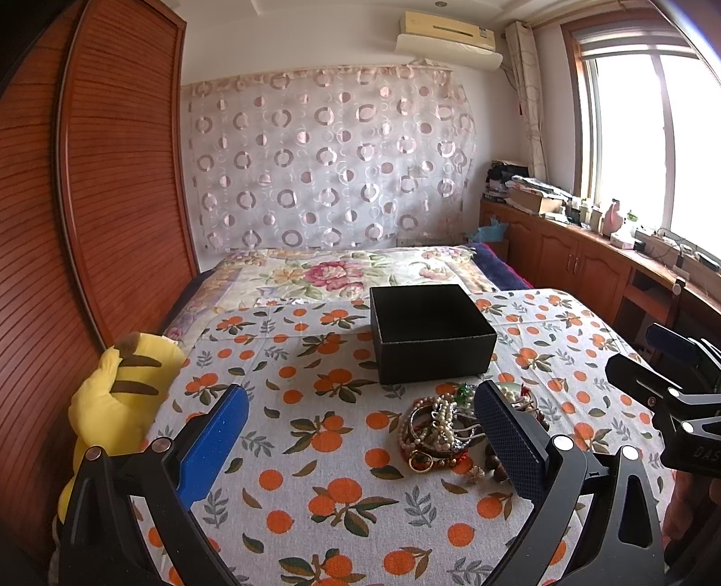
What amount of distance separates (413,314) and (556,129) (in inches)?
87.69

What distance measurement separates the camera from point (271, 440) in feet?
0.737

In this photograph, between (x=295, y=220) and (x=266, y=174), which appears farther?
(x=295, y=220)

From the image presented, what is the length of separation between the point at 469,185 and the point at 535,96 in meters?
1.020

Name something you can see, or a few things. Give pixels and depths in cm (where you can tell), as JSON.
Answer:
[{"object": "bed", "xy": [325, 269], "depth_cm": 131.0}, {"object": "yellow plush", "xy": [120, 392]}, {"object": "orange-print cloth", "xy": [316, 497], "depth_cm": 17.5}, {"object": "wardrobe", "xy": [66, 224]}, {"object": "black box", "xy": [430, 333]}]

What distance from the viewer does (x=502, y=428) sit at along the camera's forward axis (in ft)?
0.257

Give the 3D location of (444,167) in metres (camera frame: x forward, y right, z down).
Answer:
(2.017, 0.668, -1.013)

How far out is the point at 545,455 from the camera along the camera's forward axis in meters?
0.055

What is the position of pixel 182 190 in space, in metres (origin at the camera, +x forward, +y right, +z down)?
(1.060, -0.831, -0.491)

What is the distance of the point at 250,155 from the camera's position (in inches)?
71.92

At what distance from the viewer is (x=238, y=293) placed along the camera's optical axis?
1.029 m

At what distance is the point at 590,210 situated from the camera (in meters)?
1.311

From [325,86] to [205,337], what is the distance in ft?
6.789

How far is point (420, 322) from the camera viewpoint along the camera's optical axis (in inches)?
15.19

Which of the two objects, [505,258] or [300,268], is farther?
[505,258]

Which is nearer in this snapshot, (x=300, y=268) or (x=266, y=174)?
(x=300, y=268)

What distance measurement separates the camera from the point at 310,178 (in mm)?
1975

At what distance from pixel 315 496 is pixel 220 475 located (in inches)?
3.48
